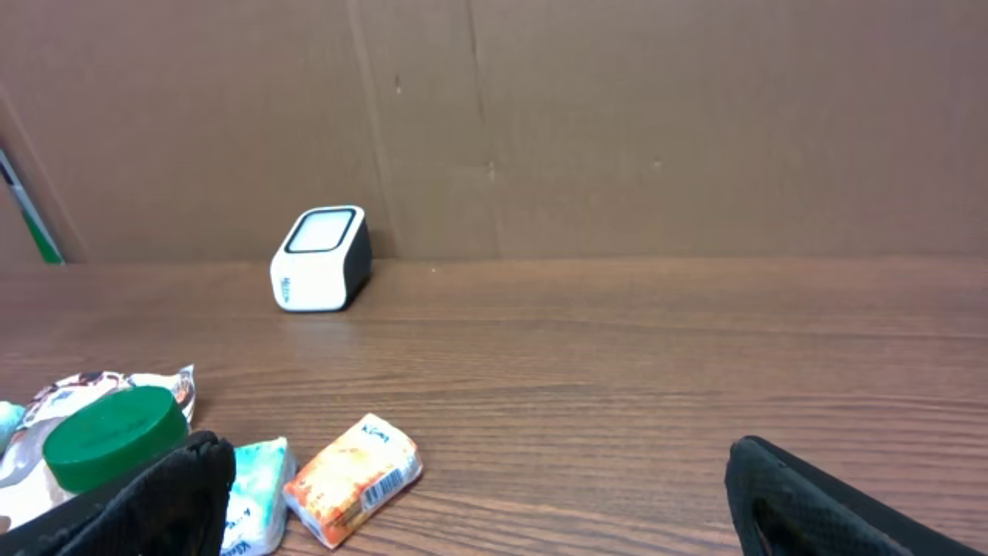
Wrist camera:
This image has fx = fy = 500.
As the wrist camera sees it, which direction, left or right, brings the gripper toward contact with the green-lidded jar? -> left
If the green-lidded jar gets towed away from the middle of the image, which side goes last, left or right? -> right
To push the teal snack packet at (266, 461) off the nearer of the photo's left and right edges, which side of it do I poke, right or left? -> right
